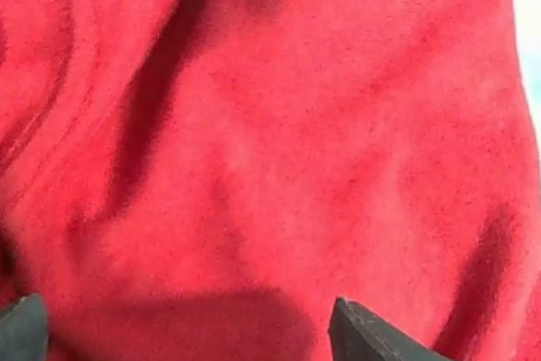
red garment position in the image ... (257, 170)
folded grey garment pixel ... No folded grey garment visible.
